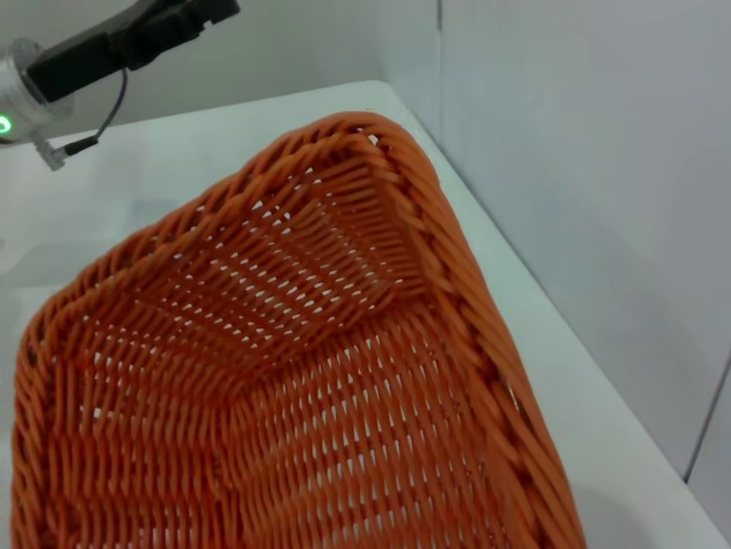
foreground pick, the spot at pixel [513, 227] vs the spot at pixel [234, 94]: The spot at pixel [513, 227]
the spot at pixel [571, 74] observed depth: 41.4 centimetres
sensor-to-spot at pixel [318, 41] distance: 87.9 centimetres
